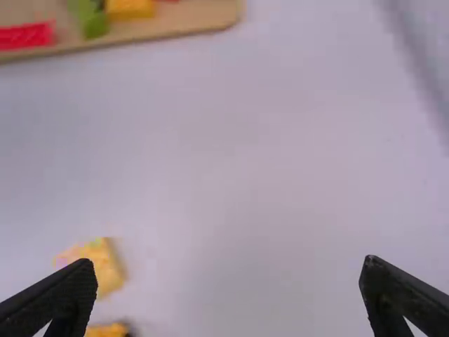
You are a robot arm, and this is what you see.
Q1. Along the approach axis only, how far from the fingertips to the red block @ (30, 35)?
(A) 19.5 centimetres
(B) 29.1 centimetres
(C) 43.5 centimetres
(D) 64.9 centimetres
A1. B

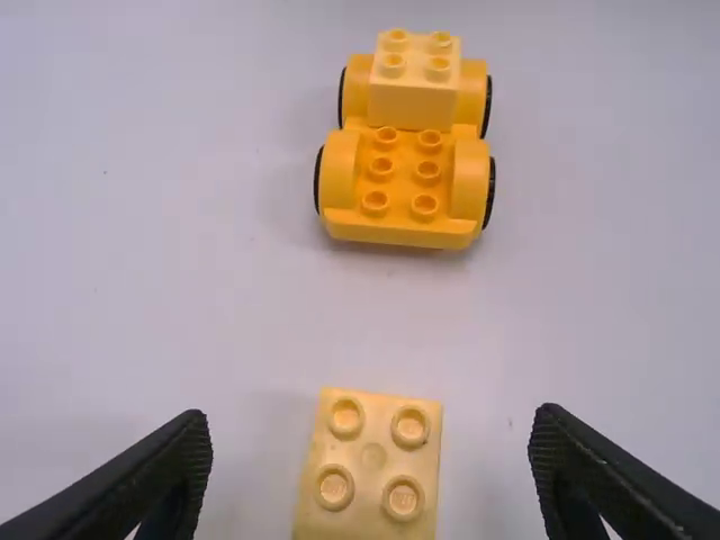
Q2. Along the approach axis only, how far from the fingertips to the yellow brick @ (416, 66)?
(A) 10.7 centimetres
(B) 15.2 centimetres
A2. A

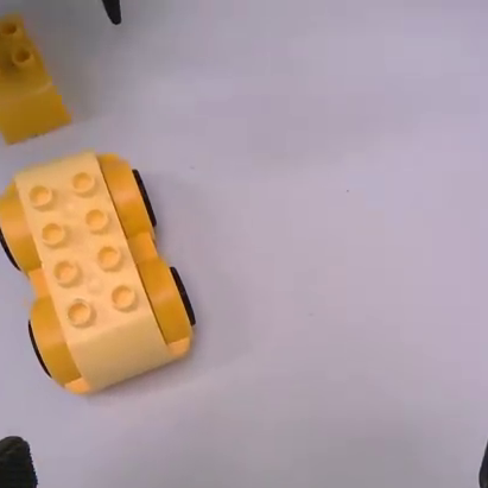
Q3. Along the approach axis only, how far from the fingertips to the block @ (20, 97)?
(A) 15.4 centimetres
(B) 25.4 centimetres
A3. A

